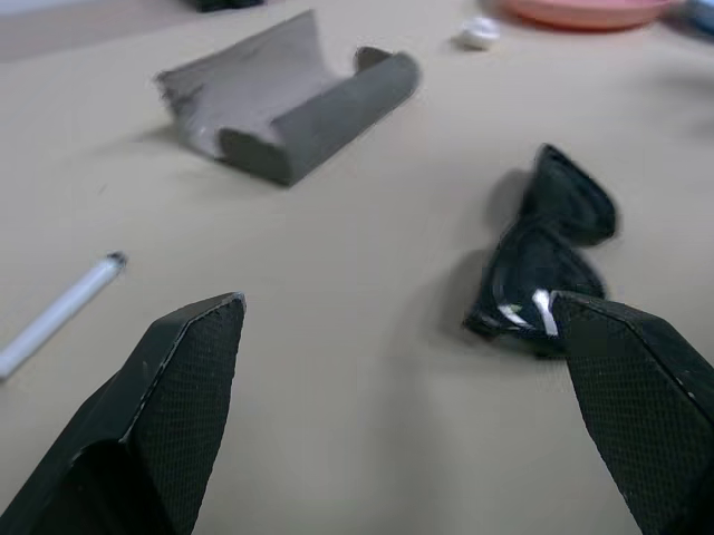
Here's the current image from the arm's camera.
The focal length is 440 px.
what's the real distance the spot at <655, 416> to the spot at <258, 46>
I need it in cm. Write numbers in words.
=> Thirty-three centimetres
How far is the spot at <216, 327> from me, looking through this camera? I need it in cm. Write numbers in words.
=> Nine centimetres
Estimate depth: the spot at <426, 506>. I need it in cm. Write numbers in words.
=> Twelve centimetres
